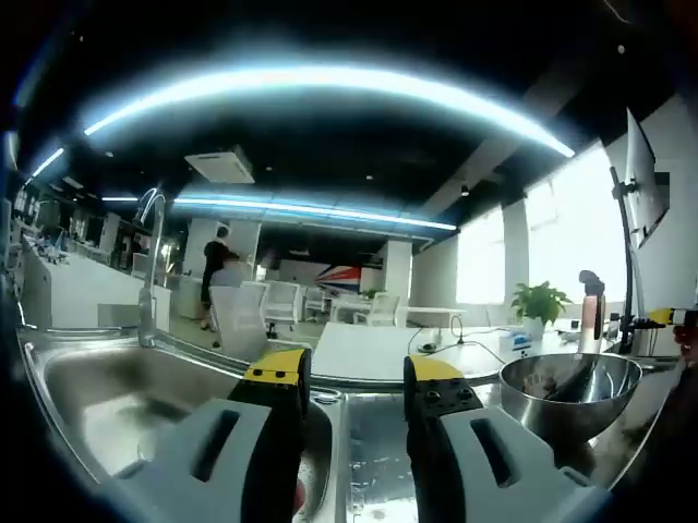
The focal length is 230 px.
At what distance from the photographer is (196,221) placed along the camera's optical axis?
4099 millimetres

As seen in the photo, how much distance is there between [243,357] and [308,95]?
2450mm

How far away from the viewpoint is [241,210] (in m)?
4.302

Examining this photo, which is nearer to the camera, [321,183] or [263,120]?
[263,120]

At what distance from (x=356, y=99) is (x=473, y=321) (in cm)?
419.9

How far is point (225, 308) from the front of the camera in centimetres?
99.1

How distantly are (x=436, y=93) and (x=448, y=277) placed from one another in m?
4.425

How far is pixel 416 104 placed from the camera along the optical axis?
2085mm

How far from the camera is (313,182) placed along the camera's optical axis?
3.773 meters

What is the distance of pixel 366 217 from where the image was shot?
4.805m

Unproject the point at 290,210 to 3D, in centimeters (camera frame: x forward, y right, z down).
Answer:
(449.0, -132.7, -78.0)

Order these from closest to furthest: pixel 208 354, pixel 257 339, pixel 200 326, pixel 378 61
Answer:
pixel 208 354 < pixel 257 339 < pixel 378 61 < pixel 200 326

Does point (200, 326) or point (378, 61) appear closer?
point (378, 61)

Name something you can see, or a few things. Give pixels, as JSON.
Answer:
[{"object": "sink basin", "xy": [98, 398]}]

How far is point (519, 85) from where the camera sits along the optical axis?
1444 millimetres

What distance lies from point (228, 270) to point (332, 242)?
3.381 metres

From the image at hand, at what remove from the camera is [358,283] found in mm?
5308

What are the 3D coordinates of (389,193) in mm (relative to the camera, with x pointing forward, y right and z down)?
(4025, 599, -1004)
